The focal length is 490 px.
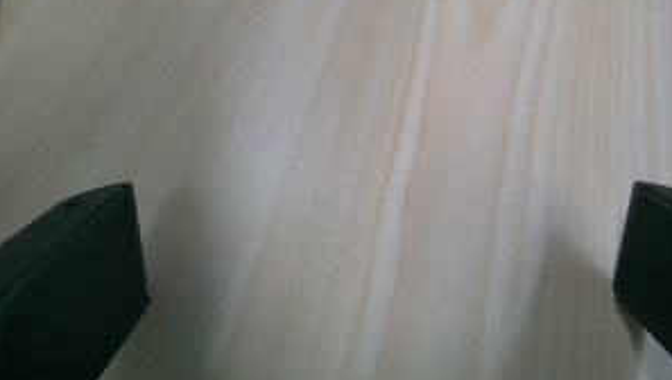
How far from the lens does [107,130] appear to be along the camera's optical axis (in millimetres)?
112

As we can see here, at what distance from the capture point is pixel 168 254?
0.330 ft

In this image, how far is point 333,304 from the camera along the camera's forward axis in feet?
0.319

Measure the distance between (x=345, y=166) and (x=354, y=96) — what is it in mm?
19

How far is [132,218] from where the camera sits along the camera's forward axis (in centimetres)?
8.1

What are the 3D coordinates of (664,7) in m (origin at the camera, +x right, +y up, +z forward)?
(0.089, 0.049, 0.131)

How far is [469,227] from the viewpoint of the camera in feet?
0.342

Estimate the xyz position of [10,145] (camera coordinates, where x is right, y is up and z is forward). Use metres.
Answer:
(-0.074, 0.010, 0.110)

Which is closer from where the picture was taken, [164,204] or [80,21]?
[164,204]

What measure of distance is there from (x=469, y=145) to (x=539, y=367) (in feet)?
0.158

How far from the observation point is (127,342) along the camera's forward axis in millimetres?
94

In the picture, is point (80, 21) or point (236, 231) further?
point (80, 21)

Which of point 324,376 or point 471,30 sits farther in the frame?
point 471,30

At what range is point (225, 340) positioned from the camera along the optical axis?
0.308ft

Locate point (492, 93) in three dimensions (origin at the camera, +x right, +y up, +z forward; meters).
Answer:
(0.038, 0.023, 0.119)

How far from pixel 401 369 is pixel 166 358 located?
0.144 ft

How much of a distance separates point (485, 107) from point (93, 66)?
0.316ft

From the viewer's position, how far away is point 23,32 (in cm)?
12.4

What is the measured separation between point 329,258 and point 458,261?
0.026 m

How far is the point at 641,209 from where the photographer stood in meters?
0.076

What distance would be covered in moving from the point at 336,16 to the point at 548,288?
0.083m
